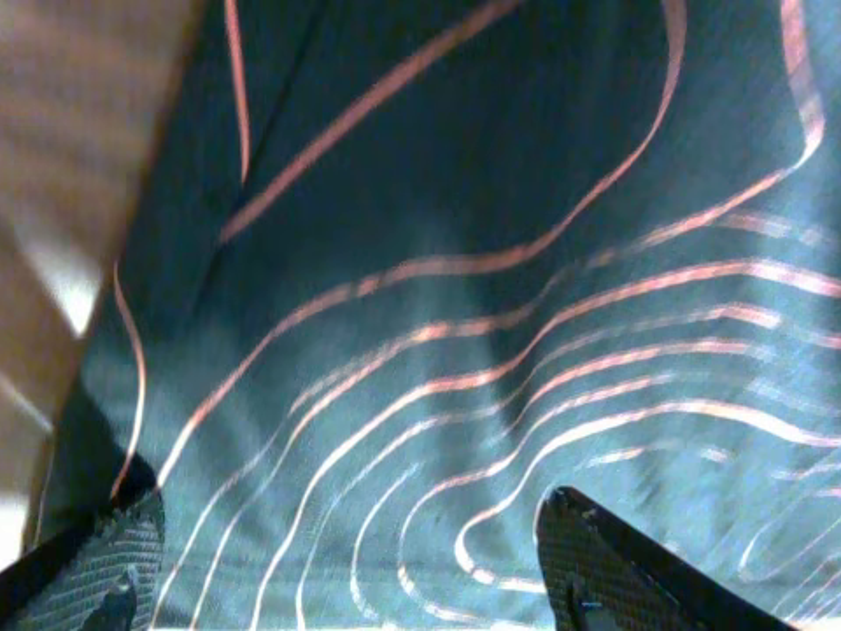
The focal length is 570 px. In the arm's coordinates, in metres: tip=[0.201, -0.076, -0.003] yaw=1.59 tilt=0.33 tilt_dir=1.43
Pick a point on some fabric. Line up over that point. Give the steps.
Fabric: at (515, 270)
Spot straight below the gripper: (328, 468)
Error right in the picture: about 0.033 m
Error up in the picture: about 0.035 m
Picture right, in the arm's axes = (cos(yaw), sin(yaw)) = (cos(1.59), sin(1.59)) = (-0.019, 1.000)
Picture up, in the arm's axes = (-sin(yaw), cos(yaw)) = (-1.000, -0.019)
Move = error right * picture right + error up * picture up = 0.033 * (-0.019, 1.000) + 0.035 * (-1.000, -0.019) = (-0.036, 0.032) m
Goal = tip + move = (0.201, -0.076) + (-0.036, 0.032) = (0.165, -0.044) m
Distance to move = sqrt((-0.036)^2 + 0.032^2) = 0.048 m
Already lined up (within 0.02 m)? 0.048 >= 0.02, so no
